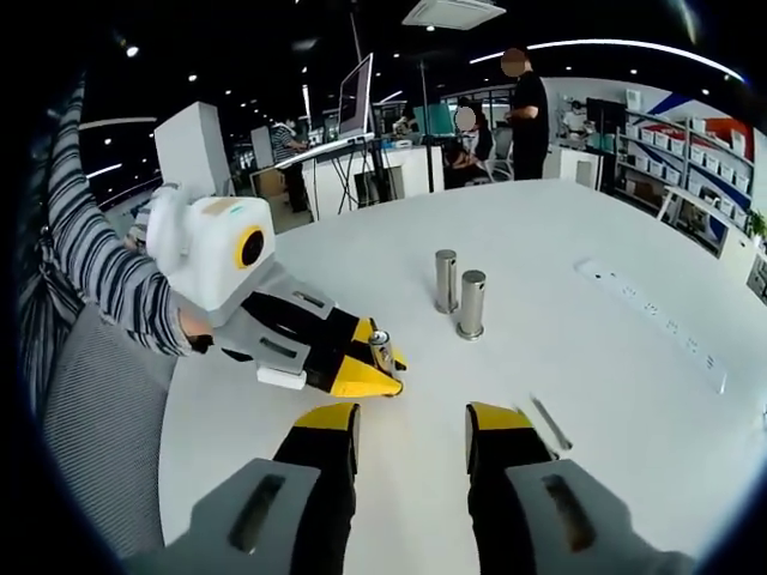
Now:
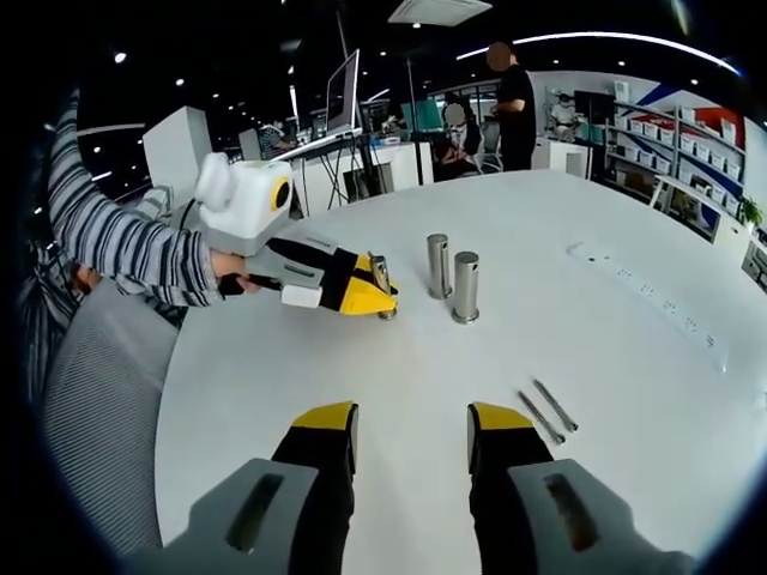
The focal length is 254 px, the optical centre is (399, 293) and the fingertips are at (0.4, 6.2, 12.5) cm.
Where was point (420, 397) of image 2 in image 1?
[421, 408]
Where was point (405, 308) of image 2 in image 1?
[410, 322]
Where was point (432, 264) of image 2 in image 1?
[439, 279]
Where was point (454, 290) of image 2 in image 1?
[461, 306]
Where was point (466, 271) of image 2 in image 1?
[473, 290]
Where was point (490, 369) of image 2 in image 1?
[491, 385]
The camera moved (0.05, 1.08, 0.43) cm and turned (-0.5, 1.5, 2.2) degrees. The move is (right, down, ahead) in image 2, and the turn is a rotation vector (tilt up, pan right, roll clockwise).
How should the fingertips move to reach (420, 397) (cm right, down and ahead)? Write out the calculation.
Match in image 1: (421, 408)
Lens distortion: small
With the camera's turn undone = (421, 408) rotated by (0.5, -1.5, -2.2) degrees = (419, 404)
Disparity in y = 404 - 397 = 7 px, too small to triangulate
Depth ≈ 17.6 cm
Right of the camera ≈ 1.5 cm
Down from the camera ≈ 7.6 cm
Offset = (right, down, depth) - fingertips = (1.5, 7.6, 17.6) - (0.4, 6.2, 12.5) = (1.1, 1.4, 5.1) cm
Would the fingertips close on that exact spot? no
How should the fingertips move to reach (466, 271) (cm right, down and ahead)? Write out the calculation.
Match in image 1: (473, 290)
Lens distortion: small
With the camera's turn undone = (473, 290) rotated by (0.5, -1.5, -2.2) degrees = (466, 285)
Disparity in y = 285 - 271 = 14 px
Pixels from centre = 285 - 293 = -8 px
Depth = (focal length · move down - pixels from centre · move ahead) / disparity = (254 · 1.08 - (-8) · 0.43) / 14 = (274.32 - (-3.44)) / 14 = 277.76 / 14 = 19.8 cm
Right of the camera ≈ 5.4 cm
Down from the camera ≈ -1.8 cm
Offset = (right, down, depth) - fingertips = (5.4, -1.8, 19.8) - (0.4, 6.2, 12.5) = (5.0, -8.0, 7.3) cm
Would the fingertips close on that exact spot? no
